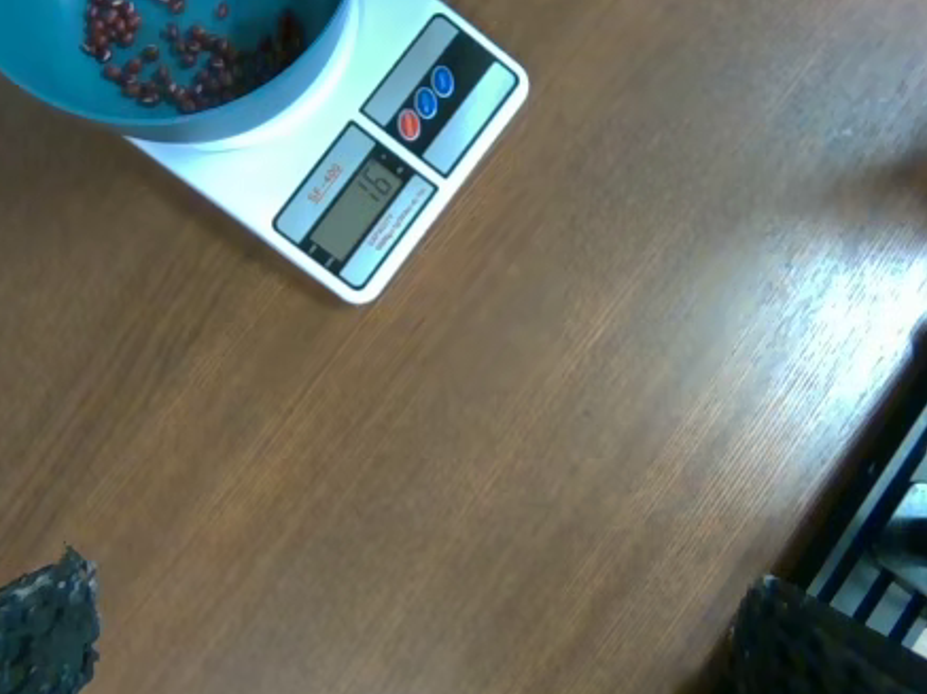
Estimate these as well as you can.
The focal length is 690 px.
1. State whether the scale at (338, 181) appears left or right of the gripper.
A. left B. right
A.
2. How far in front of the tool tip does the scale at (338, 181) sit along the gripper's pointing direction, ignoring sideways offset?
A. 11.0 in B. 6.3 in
A.
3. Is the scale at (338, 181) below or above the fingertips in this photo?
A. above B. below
A.
